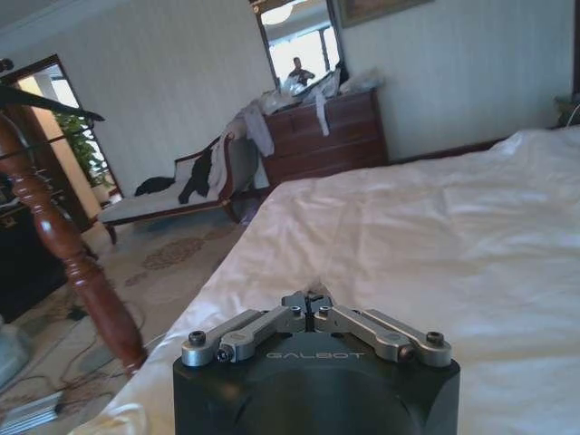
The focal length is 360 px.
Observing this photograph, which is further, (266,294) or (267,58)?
(267,58)

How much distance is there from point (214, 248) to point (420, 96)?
236.3cm

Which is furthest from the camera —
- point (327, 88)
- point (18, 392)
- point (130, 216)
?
point (130, 216)

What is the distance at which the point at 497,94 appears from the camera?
10.324ft

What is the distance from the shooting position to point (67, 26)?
150.49 inches

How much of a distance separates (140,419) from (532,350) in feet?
2.389

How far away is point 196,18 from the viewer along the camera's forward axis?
3.468 metres

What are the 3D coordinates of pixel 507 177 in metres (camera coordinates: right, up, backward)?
(0.798, 0.156, -1.272)

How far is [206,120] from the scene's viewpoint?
3903 millimetres

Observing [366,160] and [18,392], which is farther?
[366,160]

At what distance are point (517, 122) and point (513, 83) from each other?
350 millimetres

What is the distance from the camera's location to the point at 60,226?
87.8cm

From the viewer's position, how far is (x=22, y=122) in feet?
14.266

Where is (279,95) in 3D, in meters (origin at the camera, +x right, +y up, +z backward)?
(-0.061, 1.139, -3.232)

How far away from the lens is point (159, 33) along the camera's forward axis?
11.856ft

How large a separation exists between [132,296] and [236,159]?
1.480 metres

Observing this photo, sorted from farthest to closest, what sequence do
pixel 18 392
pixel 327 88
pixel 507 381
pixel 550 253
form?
pixel 327 88 > pixel 18 392 > pixel 550 253 > pixel 507 381

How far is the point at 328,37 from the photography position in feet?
10.643

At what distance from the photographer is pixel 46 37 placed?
3935 millimetres

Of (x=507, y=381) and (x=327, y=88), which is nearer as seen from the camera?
(x=507, y=381)

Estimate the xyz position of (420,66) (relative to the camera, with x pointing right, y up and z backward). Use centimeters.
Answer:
(122.4, 139.9, -320.2)

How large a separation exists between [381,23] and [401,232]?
9.044ft

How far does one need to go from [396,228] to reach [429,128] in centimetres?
265.4
